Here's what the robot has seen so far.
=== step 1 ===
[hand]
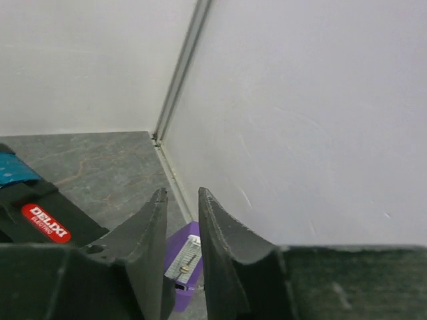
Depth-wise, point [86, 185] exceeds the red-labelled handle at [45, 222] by 281 millimetres.
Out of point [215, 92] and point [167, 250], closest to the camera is point [167, 250].
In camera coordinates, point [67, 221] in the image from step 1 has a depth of 389 millimetres.
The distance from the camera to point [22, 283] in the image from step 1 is 29 millimetres.
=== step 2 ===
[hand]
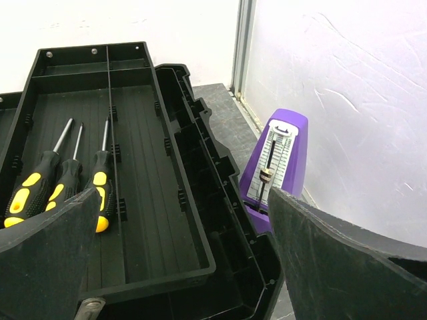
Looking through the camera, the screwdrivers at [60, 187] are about 220 millimetres away.
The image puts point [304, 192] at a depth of 563 millimetres.
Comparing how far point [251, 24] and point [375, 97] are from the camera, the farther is point [251, 24].
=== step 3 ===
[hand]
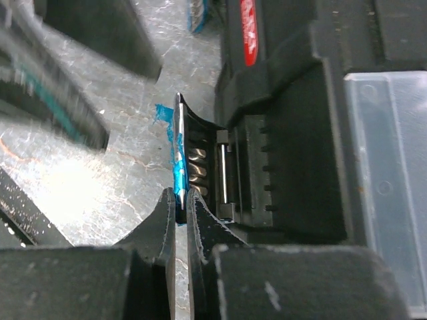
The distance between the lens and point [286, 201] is 167 millimetres.
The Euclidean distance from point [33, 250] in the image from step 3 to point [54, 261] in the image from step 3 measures 3 millimetres.
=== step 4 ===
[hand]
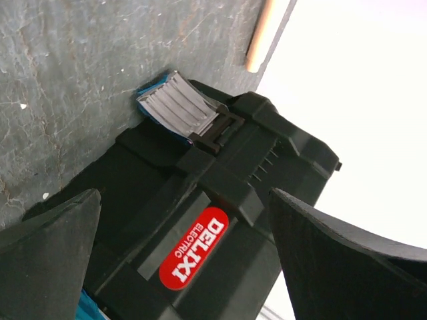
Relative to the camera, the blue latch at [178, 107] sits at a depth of 297 millimetres.
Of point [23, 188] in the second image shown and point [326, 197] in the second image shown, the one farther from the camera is point [326, 197] in the second image shown.
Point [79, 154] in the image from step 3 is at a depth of 313 millimetres.
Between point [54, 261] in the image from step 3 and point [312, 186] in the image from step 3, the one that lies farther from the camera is point [312, 186] in the image from step 3.
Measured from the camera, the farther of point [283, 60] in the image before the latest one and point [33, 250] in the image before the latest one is point [283, 60] in the image before the latest one.
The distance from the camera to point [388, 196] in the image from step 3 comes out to 126 millimetres.
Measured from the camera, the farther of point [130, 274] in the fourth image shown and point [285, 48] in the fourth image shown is point [285, 48] in the fourth image shown.
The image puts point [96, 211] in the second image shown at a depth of 140 millimetres.
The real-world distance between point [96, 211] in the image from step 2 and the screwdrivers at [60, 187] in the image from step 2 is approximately 102 millimetres.
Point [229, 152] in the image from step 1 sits 620 millimetres from the camera.
